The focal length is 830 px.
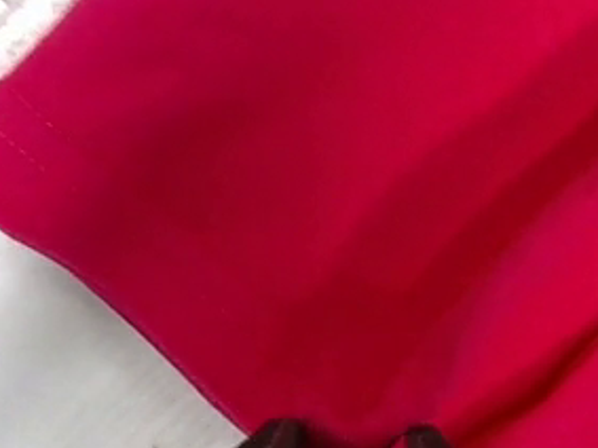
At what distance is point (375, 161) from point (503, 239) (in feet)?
0.11

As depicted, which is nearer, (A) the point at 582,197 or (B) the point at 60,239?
(B) the point at 60,239

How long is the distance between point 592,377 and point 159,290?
104 millimetres

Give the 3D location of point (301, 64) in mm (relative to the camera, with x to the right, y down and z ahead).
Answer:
(1, -31, 169)

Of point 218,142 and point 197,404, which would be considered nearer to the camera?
point 218,142

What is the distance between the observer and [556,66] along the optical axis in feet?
0.57

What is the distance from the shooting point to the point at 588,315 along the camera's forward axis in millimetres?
191

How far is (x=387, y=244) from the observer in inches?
7.11

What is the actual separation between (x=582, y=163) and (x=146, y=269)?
9.7 cm

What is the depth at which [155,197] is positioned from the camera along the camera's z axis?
6.62 inches

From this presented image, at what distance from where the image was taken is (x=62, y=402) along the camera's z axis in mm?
189

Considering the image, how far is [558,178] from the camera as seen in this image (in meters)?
0.18

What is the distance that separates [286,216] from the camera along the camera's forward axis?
177 mm

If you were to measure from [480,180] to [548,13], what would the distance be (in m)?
0.04

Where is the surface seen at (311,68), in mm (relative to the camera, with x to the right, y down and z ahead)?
(3, -30, 170)

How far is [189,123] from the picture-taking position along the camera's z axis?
0.17 metres

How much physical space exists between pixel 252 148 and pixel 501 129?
5.3 cm

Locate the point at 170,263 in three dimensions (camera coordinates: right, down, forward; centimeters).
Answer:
(-2.6, 0.8, 17.4)

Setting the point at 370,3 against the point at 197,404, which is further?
the point at 197,404

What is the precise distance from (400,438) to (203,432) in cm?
4.6

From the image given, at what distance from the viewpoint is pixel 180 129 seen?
0.542 ft
